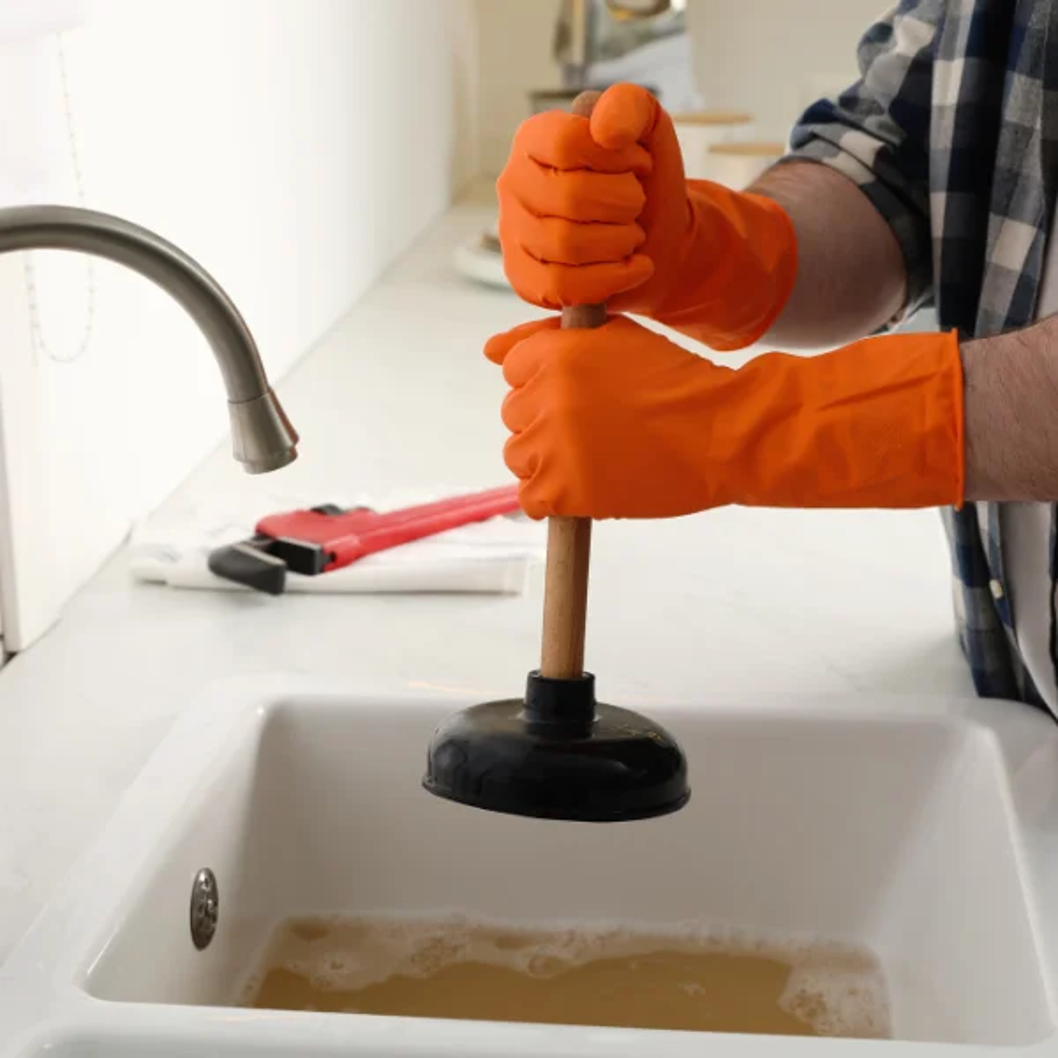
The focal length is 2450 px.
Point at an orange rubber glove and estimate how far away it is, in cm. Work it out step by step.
Pixel: (729, 424)
Edges: (503, 417), (961, 431)
Size in pixels = √((961 − 503)² + (431 − 417)²) = 458 px
Real size ≈ 24.4 cm
Distance from the camera = focal length × real size / size in pixels = 2450 × 24.4 / 458 = 130.5 cm
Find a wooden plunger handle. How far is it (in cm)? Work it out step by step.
Pixel: (566, 542)
Edges: (561, 674), (593, 92)
Size in pixels = √((593 − 561)² + (674 − 92)²) = 583 px
Real size ≈ 30.7 cm
Distance from the camera = focal length × real size / size in pixels = 2450 × 30.7 / 583 = 129.0 cm
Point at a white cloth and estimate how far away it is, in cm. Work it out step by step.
Pixel: (372, 573)
Edges: (129, 542), (542, 559)
Size in pixels = √((542 − 129)² + (559 − 542)²) = 413 px
Real size ≈ 28.6 cm
Distance from the camera = focal length × real size / size in pixels = 2450 × 28.6 / 413 = 169.7 cm
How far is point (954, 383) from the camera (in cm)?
127.5
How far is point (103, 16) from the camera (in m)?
1.716
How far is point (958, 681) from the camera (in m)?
1.551
